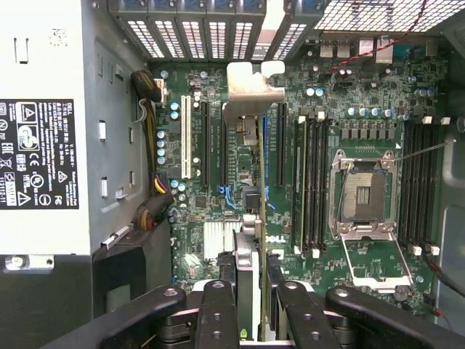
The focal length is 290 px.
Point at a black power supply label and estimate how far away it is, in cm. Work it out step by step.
Pixel: (38, 134)
Endpoints: (39, 99), (39, 209)
Apparent span = 209 - 99 = 110 px
Actual span ≈ 6.4 cm
Depth = focal length · actual span / apparent span = 290 · 6.4 / 110 = 16.9 cm
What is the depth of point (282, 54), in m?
0.280
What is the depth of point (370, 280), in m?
0.282
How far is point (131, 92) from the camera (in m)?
0.252
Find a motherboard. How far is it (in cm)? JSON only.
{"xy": [341, 132], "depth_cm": 31.1}
